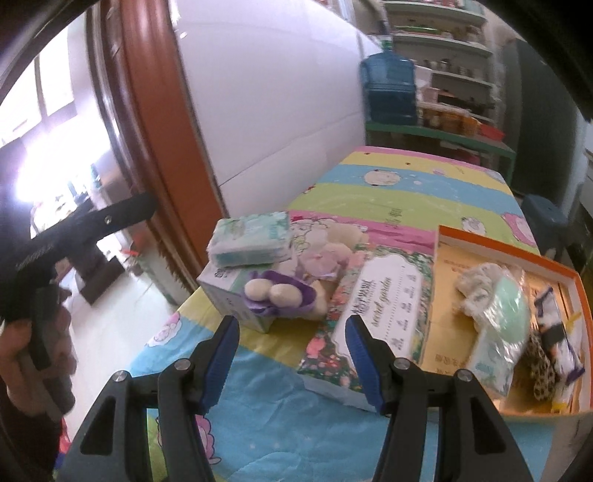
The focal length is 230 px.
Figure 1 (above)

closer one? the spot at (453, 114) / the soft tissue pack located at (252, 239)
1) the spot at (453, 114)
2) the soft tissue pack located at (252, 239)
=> 2
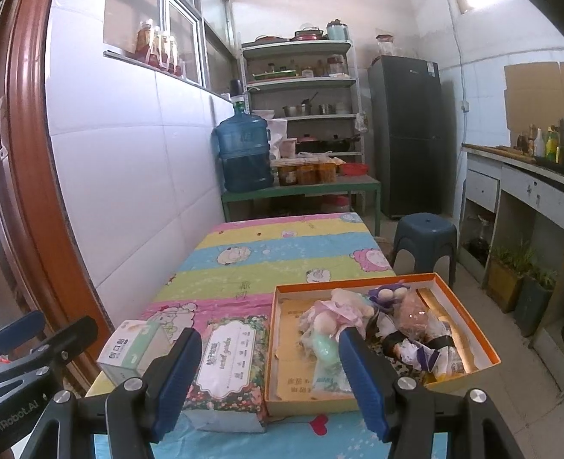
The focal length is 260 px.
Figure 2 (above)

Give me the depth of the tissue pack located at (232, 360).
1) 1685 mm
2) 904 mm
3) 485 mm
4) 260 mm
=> 4
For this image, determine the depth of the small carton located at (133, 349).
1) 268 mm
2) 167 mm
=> 1
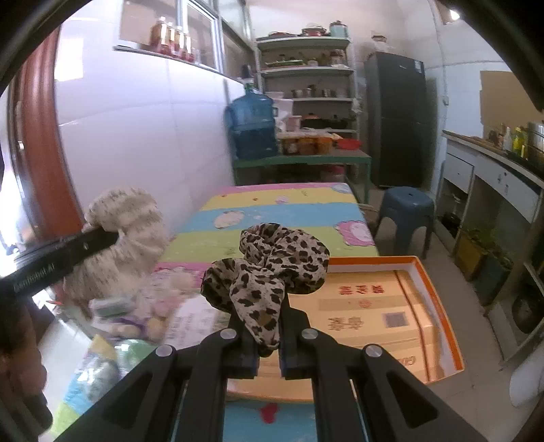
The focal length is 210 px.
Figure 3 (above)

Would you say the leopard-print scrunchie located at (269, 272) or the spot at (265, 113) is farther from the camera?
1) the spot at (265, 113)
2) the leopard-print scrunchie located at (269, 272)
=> 1
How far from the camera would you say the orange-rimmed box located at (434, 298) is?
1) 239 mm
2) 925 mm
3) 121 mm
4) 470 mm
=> 1
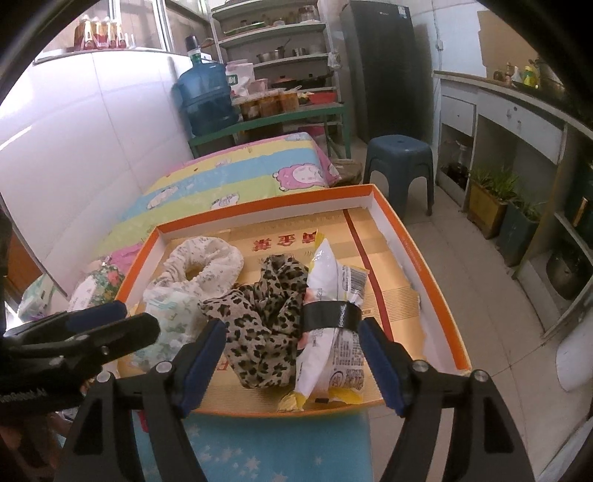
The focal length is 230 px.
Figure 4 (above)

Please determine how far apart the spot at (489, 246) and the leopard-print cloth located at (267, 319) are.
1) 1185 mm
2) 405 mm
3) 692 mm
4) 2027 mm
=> 1
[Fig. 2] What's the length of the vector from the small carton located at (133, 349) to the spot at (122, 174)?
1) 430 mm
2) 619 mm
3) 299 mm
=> 1
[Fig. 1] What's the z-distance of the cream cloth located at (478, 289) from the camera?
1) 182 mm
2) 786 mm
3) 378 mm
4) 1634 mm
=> 1
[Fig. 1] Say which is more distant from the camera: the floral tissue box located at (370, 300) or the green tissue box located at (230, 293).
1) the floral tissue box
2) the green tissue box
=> 2
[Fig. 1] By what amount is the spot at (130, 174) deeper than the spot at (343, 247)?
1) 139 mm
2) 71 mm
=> 2
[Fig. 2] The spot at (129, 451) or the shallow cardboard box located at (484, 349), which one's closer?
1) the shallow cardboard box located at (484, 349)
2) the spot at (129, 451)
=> 2
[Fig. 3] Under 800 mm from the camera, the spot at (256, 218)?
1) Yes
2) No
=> 1
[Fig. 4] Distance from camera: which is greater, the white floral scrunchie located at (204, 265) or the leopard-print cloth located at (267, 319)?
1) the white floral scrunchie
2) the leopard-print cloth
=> 1
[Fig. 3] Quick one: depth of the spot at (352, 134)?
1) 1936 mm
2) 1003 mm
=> 1
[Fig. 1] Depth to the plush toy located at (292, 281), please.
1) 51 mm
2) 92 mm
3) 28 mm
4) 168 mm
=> 4
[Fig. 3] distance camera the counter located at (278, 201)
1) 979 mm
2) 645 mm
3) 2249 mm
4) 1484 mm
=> 2
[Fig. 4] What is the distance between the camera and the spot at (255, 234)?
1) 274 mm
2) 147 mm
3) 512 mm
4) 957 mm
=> 1
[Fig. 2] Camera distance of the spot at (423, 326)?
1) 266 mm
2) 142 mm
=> 1
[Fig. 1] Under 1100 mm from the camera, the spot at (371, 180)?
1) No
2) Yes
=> 2
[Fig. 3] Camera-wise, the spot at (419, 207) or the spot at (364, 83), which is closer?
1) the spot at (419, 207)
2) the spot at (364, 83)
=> 1
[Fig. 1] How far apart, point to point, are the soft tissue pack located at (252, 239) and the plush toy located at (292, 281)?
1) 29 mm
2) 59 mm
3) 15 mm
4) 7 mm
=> 2
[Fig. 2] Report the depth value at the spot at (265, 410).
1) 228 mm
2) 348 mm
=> 1
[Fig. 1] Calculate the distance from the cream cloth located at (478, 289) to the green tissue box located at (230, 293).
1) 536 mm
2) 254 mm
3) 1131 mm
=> 2
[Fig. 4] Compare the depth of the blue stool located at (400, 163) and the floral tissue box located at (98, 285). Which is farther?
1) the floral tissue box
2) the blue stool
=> 2
